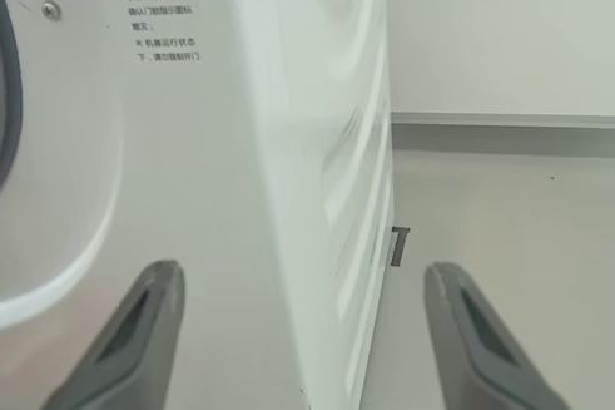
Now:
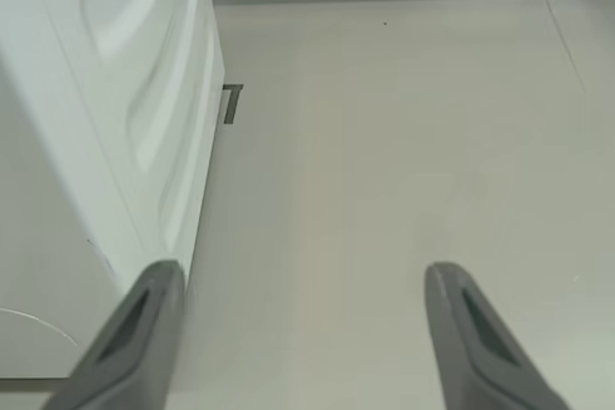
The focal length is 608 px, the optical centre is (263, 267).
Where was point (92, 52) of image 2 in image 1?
[322, 220]
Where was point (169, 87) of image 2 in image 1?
[360, 238]
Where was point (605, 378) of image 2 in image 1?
out of view
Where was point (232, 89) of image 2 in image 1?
[399, 232]
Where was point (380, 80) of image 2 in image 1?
[548, 235]
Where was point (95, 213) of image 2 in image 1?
[309, 365]
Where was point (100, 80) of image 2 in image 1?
[324, 244]
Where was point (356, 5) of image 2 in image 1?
[522, 159]
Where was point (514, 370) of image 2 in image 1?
on the gripper
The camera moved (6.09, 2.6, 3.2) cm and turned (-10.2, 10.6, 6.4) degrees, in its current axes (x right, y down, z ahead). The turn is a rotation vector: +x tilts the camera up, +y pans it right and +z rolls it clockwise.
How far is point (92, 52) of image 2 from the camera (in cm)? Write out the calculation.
Same point in image 1: (322, 220)
Lens distortion: small
With the camera's turn undone = (322, 220) rotated by (10.2, -10.6, -6.4) degrees = (197, 108)
Shift in x = 197 - 92 = 105 px
Pixels from centre = 197 - 263 = -66 px
Depth = (focal length * move right - pixels from centre * move ahead) / shift = (608 * 6.09 - (-66) * 3.2) / 105 = (3702.72 - (-211.2)) / 105 = 3913.92 / 105 = 37.3 cm
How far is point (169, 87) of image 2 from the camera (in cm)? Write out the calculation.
Same point in image 1: (360, 238)
Lens distortion: small
With the camera's turn undone = (360, 238) rotated by (10.2, -10.6, -6.4) degrees = (238, 124)
Shift in x = 238 - 169 = 69 px
Pixels from centre = 238 - 263 = -25 px
Depth = (focal length * move right - pixels from centre * move ahead) / shift = (608 * 6.09 - (-25) * 3.2) / 69 = (3702.72 - (-80)) / 69 = 3782.72 / 69 = 54.8 cm
